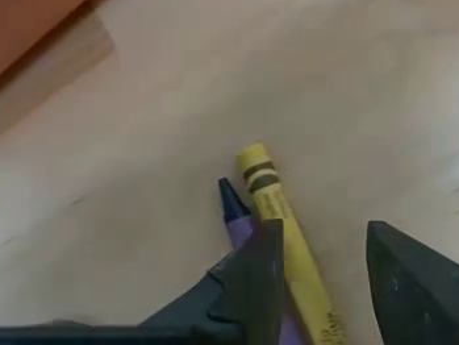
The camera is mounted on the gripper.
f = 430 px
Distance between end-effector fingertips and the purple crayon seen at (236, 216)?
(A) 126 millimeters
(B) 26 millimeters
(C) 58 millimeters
B
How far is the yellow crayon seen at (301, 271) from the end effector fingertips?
13 millimeters.
